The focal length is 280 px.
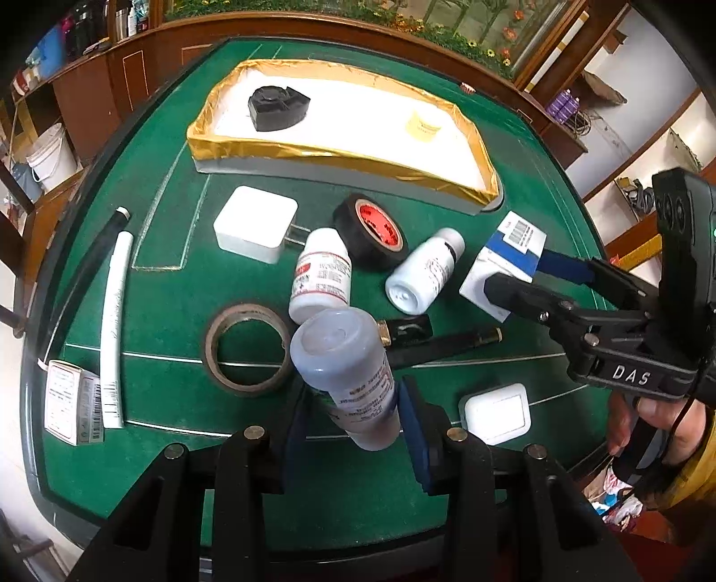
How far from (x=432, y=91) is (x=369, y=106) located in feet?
0.844

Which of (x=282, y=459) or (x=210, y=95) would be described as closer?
(x=282, y=459)

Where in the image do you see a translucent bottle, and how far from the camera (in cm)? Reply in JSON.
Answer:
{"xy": [346, 372], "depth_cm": 8.4}

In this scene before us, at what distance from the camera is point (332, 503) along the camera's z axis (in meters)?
0.141

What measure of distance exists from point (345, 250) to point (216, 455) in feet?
0.470

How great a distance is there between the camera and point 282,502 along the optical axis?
13.4cm

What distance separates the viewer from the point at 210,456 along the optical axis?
6.5 centimetres

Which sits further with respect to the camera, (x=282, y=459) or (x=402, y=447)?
(x=402, y=447)

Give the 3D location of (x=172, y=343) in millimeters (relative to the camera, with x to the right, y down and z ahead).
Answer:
(-118, 23, 150)

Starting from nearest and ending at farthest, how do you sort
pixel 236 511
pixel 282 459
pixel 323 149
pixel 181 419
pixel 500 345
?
pixel 236 511 < pixel 282 459 < pixel 181 419 < pixel 323 149 < pixel 500 345

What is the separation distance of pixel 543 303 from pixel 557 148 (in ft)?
5.574

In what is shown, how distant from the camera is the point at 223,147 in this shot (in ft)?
0.570

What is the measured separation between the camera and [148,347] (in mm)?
143

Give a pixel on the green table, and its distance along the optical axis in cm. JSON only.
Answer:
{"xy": [170, 314], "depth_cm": 15.6}

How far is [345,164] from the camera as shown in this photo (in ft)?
0.672

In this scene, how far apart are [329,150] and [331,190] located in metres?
0.042

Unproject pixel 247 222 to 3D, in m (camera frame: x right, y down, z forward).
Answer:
(-0.071, -0.057, 0.167)

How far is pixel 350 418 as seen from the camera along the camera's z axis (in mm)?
96

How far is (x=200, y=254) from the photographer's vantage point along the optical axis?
0.175m
